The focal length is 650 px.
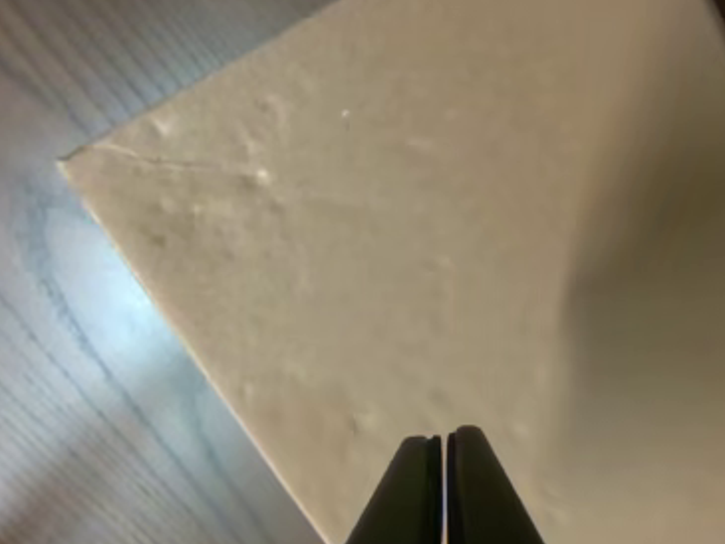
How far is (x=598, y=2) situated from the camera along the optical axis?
0.128 metres

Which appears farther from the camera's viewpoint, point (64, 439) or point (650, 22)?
point (64, 439)

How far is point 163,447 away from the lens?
1.007ft

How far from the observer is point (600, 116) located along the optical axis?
13.1cm

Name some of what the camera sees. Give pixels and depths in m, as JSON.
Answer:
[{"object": "lid", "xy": [509, 189], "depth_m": 0.133}]

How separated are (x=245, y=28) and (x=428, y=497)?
22.1 cm

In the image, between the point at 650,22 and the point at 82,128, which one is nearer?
the point at 650,22

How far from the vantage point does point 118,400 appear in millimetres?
304

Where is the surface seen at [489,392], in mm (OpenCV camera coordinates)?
(28, 26, 140)

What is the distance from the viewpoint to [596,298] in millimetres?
138

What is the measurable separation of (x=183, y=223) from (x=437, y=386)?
0.062 m

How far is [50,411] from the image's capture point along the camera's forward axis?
31.1 cm

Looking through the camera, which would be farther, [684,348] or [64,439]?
[64,439]

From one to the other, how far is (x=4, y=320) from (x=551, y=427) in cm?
25.4

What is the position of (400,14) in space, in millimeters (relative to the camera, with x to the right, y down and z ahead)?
(8, -52, 127)

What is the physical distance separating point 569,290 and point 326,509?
71 mm

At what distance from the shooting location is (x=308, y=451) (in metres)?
0.141

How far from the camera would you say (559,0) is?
5.01 inches
